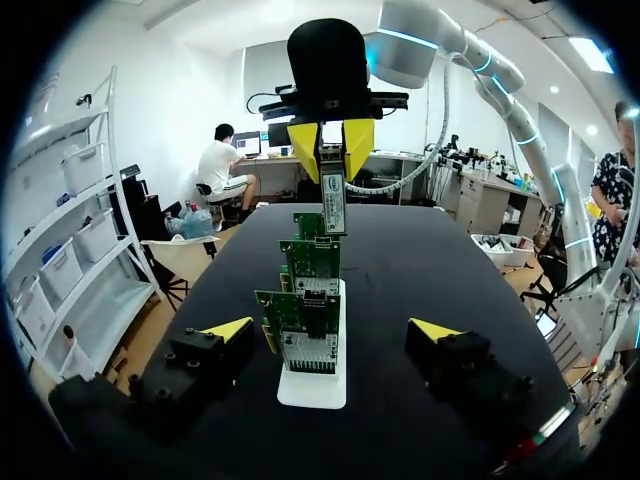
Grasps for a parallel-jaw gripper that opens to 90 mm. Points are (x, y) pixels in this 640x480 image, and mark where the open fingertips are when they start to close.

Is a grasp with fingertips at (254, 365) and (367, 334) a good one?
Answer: No

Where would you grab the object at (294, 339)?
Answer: [[251, 329], [352, 307]]

